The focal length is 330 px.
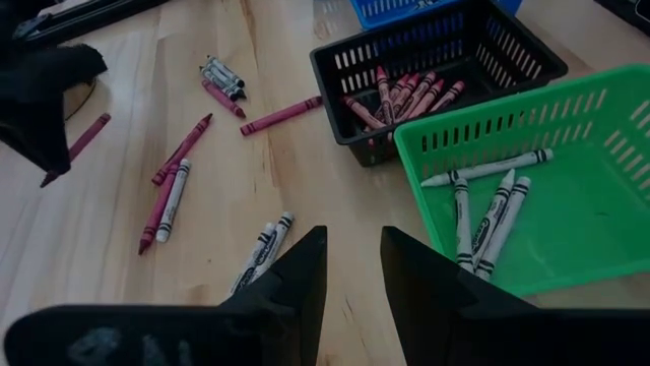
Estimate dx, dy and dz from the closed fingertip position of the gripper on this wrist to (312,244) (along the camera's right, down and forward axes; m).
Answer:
(-0.014, -0.003, -0.021)

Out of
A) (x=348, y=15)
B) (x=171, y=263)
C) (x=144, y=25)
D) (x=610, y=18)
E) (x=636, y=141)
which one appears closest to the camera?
(x=636, y=141)

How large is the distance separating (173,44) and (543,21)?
45.2cm

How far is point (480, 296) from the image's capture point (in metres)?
0.062

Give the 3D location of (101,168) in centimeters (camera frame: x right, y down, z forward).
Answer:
(-24.3, -1.9, 35.0)

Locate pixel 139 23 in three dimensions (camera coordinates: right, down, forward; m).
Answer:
(-0.303, -0.261, 0.526)

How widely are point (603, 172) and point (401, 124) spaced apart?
0.463 ft

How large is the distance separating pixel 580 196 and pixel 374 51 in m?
0.189

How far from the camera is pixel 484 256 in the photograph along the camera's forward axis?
19.9cm

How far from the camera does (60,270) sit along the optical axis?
0.286 m

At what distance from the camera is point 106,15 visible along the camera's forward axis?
1.789 ft

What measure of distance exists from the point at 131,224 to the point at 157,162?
70 millimetres

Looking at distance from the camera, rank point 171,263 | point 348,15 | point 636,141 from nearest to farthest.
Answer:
1. point 636,141
2. point 171,263
3. point 348,15

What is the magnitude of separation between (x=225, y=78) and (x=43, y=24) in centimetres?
46.0

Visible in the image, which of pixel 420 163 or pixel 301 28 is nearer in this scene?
pixel 420 163

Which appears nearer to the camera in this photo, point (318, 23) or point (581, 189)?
point (581, 189)

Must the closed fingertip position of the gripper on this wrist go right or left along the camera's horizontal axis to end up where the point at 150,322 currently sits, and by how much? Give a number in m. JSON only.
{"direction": "left", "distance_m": 0.029}

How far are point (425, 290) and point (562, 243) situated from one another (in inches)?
7.06

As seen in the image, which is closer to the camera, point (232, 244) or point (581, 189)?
point (581, 189)

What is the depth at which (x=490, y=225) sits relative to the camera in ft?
0.685

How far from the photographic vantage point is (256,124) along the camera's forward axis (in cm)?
31.8

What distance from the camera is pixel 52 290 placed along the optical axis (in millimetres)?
276

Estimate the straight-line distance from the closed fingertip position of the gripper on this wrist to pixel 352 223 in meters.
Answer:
0.135

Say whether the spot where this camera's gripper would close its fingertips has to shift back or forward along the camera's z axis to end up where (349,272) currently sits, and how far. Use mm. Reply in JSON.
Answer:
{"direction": "forward", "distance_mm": 115}

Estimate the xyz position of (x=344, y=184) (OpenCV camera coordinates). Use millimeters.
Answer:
(14, -1, 264)

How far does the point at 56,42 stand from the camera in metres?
0.553

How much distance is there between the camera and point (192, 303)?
23.9cm
